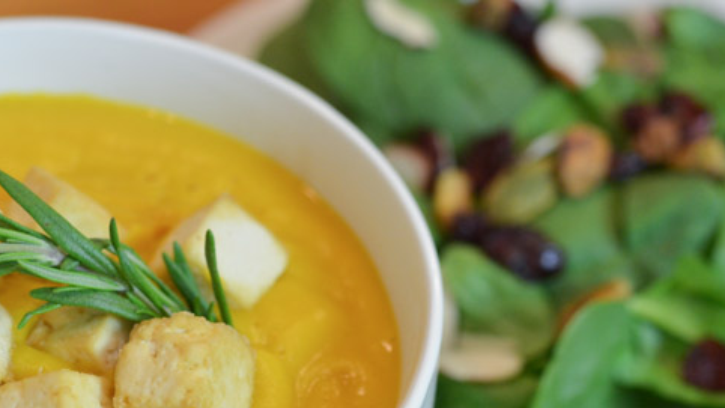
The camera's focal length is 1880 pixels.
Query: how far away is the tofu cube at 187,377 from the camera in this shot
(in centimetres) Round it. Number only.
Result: 24
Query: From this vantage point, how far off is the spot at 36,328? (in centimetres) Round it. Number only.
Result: 26
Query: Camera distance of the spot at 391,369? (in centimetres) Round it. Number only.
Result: 26
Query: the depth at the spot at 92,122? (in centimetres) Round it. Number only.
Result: 30
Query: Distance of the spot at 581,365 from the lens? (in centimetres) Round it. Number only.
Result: 35
